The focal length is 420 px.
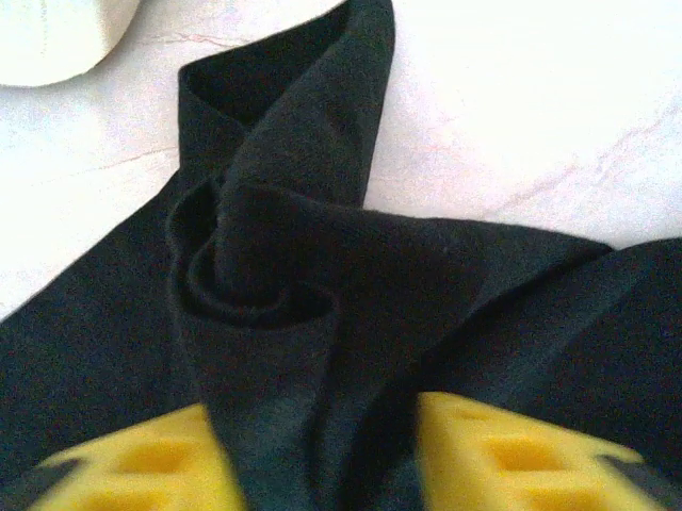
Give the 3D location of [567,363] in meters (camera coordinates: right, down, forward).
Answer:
(0.079, 0.036, 0.142)

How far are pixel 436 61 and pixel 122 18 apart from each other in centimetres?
11.6

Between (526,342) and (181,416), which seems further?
(526,342)

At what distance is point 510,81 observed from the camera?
0.156 meters

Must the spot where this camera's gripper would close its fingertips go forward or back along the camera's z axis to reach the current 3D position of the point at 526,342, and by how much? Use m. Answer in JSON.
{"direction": "forward", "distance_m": 0.043}

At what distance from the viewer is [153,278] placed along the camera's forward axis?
157mm

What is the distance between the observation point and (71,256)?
0.166 metres

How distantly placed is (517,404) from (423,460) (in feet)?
0.208

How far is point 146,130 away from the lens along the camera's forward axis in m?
0.164

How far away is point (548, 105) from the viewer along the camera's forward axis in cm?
15.5

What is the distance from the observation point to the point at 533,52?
155mm

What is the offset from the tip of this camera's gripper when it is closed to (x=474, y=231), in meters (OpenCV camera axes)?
(0.047, -0.044, 0.051)

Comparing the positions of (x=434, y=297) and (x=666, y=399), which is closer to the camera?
(x=434, y=297)

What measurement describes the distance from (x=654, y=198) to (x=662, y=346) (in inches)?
2.13

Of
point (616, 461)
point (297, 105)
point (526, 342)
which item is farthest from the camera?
point (526, 342)

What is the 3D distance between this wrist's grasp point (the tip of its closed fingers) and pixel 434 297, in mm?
40

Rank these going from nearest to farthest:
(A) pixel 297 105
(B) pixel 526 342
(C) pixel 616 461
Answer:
(C) pixel 616 461 → (A) pixel 297 105 → (B) pixel 526 342

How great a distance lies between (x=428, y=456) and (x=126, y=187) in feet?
0.480

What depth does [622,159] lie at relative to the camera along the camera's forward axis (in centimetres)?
15.4

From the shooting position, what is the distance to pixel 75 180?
166mm

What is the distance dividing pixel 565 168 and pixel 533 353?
2.78 inches

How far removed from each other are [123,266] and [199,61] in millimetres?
82

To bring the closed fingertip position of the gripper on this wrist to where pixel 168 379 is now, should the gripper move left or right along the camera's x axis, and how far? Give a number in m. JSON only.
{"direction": "left", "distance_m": 0.062}

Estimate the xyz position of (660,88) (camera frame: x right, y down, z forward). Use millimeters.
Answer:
(120, -62, 153)

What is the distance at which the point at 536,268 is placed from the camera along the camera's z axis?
141 mm

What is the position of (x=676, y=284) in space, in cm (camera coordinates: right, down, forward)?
(11.7, 1.0, 14.2)

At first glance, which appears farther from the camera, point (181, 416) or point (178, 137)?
point (178, 137)
